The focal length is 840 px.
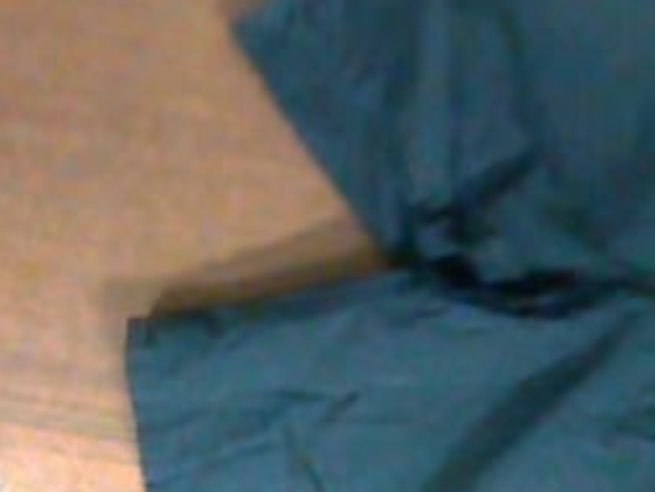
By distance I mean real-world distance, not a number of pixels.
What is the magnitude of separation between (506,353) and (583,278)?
0.056 m

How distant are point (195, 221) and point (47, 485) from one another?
0.149 metres

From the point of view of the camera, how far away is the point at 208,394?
43.8 centimetres

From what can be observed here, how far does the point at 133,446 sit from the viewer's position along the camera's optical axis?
43.9cm

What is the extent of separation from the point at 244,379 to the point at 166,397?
40 mm

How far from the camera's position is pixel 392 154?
1.430 feet

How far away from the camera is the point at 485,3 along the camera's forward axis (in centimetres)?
43.5

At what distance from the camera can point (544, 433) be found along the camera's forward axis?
429mm

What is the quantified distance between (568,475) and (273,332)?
0.167 meters

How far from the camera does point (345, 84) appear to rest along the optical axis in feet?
1.435

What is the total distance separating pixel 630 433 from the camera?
1.402ft

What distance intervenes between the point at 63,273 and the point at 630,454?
304mm

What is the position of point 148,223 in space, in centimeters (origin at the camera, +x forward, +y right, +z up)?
(44.1, -9.0, 1.2)

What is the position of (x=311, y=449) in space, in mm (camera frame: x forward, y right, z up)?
(435, -7, -102)

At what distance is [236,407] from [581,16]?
0.892 ft

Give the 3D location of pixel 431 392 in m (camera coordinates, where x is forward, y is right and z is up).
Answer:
(0.433, 0.054, -0.074)

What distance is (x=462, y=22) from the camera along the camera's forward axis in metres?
0.435

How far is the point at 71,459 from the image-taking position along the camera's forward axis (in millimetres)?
441
